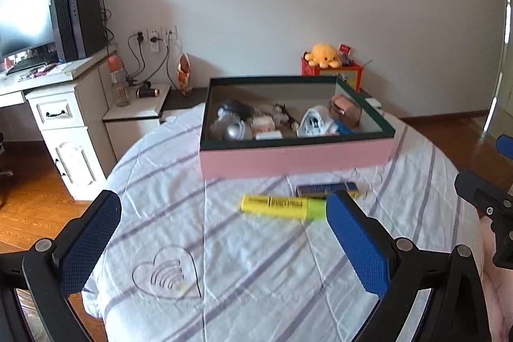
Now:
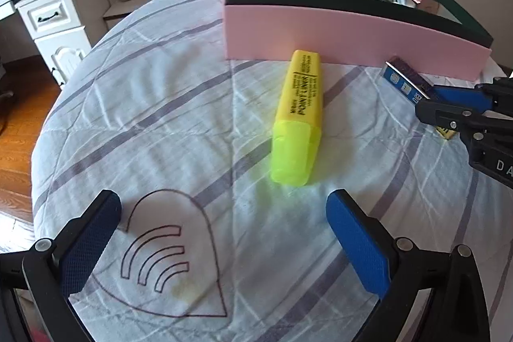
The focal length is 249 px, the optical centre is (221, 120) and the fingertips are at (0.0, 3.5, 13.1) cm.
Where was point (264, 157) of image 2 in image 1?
[219, 230]
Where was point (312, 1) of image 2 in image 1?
[253, 145]
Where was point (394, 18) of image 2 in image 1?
[312, 143]
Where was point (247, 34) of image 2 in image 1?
[213, 166]
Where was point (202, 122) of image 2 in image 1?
[188, 215]
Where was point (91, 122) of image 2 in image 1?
[128, 214]
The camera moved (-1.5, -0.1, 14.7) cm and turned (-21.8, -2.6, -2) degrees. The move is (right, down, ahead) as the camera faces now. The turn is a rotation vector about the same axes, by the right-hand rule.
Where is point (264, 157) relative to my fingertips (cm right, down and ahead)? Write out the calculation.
Match in image 1: (219, 230)
Lens distortion: small
With the camera's turn undone = (219, 230) rotated by (21.8, 2.6, 2) degrees = (228, 129)
Disparity in x = 228 - 264 = -36 px
Pixels from centre = 228 - 221 = 7 px
Depth = (focal length * move right - pixels from centre * move ahead) / disparity = (249 * (-1.5) - 7 * 14.7) / (-36) = (-373.5 - 102.9) / (-36) = -476.4 / (-36) = 13.2 cm
Right of the camera = (x - centre x) * depth / focal length = (264 - 221) * 13.2 / 249 = 2.3 cm
Down from the camera = (y - centre y) * depth / focal length = (157 - 120) * 13.2 / 249 = 2.0 cm
Offset = (right, down, depth) - fingertips = (2.3, 2.0, 13.2) - (0.0, 3.5, 13.1) = (2.3, -1.5, 0.1) cm
Between the fingers? maybe
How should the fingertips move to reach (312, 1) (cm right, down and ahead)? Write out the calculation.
Match in image 1: (253, 145)
Lens distortion: too large to triangulate
Depth: about 14.6 cm
Right of the camera: about 6.1 cm
Down from the camera: about -8.0 cm
Offset = (right, down, depth) - fingertips = (6.1, -8.0, 14.6) - (0.0, 3.5, 13.1) = (6.1, -11.5, 1.5) cm
Between the fingers? no
